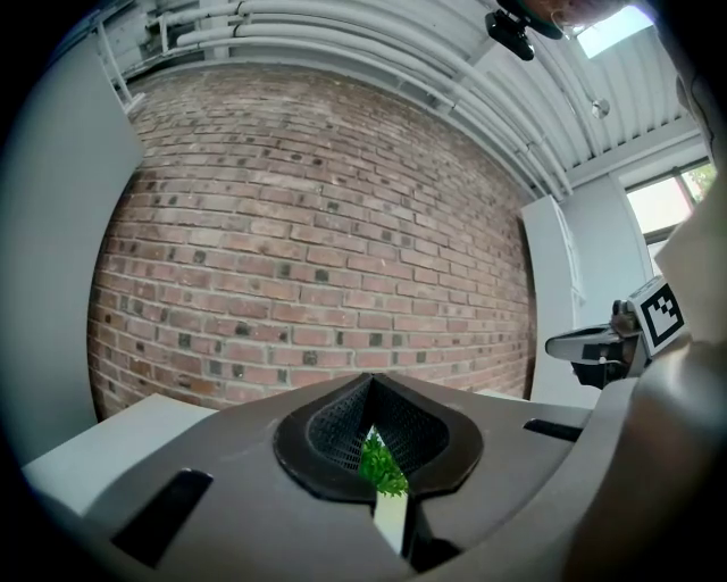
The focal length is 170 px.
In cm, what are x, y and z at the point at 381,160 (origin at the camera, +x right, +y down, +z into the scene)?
(5.9, -54.1, 61.6)

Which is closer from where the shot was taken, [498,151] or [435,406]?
[435,406]

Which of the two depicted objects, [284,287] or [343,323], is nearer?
[284,287]

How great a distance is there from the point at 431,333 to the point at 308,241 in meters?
0.51

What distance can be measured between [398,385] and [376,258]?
0.49m

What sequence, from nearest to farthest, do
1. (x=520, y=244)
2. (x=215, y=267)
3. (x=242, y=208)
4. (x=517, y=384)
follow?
1. (x=215, y=267)
2. (x=242, y=208)
3. (x=517, y=384)
4. (x=520, y=244)

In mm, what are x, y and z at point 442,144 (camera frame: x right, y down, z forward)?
(458, -888, 811)

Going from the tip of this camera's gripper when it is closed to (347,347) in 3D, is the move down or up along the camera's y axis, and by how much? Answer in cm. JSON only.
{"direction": "down", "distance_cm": 11.0}

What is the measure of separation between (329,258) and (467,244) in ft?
2.10

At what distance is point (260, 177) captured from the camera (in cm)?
44.2

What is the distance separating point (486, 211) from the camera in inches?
33.51

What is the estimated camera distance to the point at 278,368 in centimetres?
40.7

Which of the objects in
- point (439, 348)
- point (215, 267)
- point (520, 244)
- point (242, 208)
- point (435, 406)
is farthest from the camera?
point (520, 244)

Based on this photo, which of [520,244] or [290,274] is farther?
[520,244]

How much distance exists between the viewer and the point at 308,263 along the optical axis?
47.3cm

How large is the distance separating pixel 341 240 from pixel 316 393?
485 mm

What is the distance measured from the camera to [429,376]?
0.57 m

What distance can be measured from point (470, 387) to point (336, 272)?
2.440 ft

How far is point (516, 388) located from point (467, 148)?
1672 millimetres

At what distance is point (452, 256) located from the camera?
680 mm

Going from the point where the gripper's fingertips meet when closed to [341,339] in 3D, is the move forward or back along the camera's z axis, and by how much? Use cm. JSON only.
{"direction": "forward", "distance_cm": 36.8}

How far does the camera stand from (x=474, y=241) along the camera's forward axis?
753 millimetres

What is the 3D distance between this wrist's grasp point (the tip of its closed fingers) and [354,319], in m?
0.39

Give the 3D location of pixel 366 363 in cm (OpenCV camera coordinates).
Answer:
(-0.2, 21.8, 49.4)

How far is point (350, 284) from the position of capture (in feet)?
1.67

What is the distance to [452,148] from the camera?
84.8 cm

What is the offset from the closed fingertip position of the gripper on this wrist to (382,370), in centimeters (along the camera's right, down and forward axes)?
(4.0, 19.4, 39.7)
